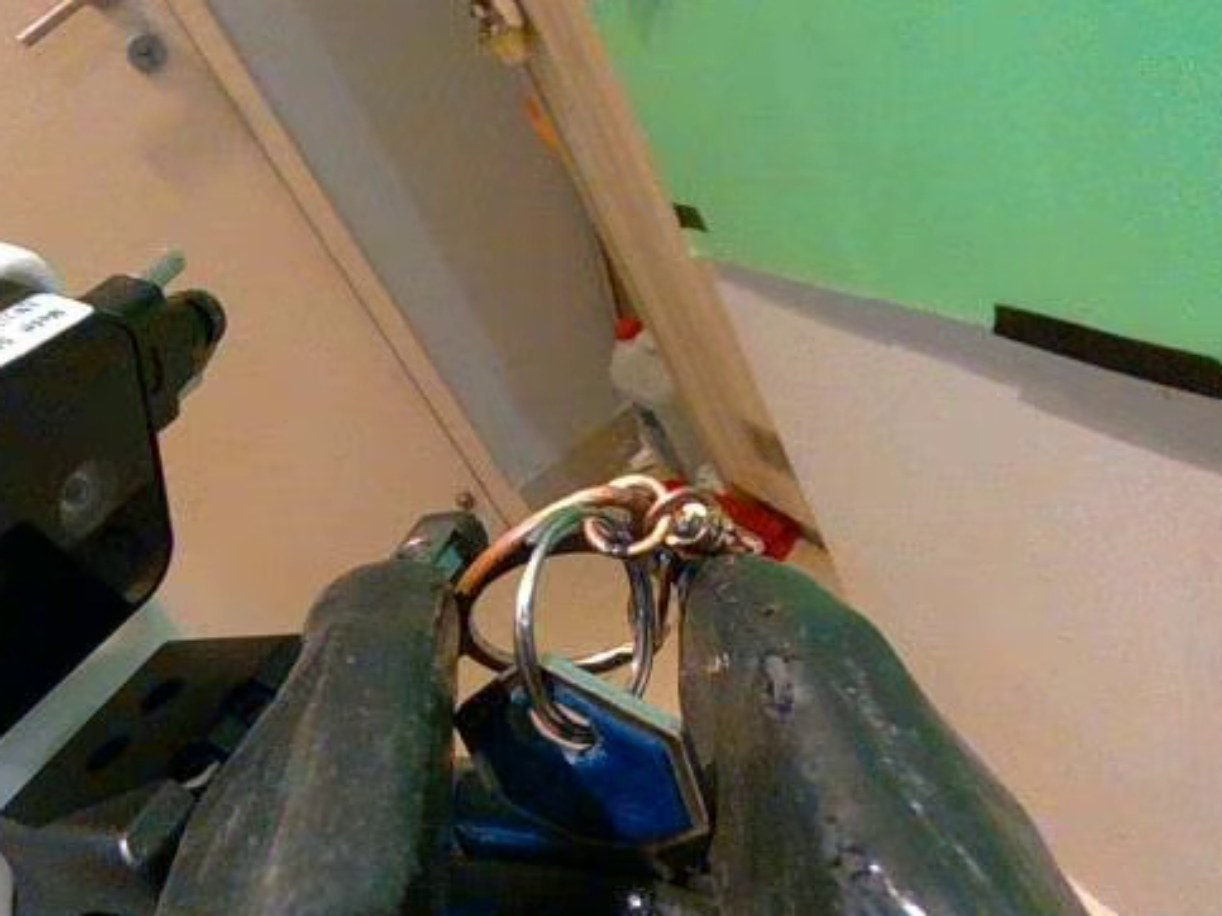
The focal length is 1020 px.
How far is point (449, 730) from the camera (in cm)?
6.8
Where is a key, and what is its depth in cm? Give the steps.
Location: (623, 790)
Edges: (553, 826), (624, 691)
Span in pixels = sqrt((624 - 553)^2 + (826 - 691)^2) = 153 px
Physical span ≈ 1.4 cm
Distance from the camera = focal length * physical span / span in pixels = 1020 * 1.4 / 153 = 9.3 cm
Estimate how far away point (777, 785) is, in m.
0.06
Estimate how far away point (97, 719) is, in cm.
12.5
